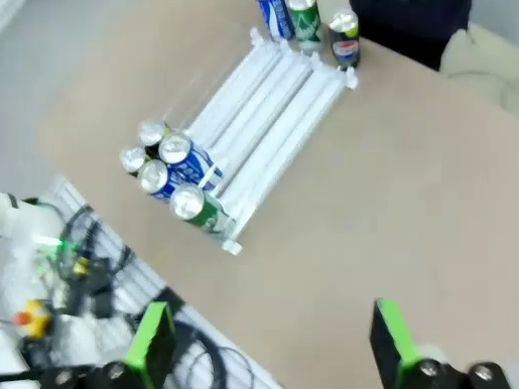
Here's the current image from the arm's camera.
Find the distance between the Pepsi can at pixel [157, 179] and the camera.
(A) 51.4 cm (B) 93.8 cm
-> (A)
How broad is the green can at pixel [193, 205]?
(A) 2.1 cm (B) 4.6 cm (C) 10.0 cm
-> (B)
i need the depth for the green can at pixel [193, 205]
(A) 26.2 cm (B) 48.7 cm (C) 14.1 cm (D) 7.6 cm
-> (B)
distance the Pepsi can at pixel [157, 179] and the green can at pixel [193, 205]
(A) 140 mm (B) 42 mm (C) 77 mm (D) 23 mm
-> (C)
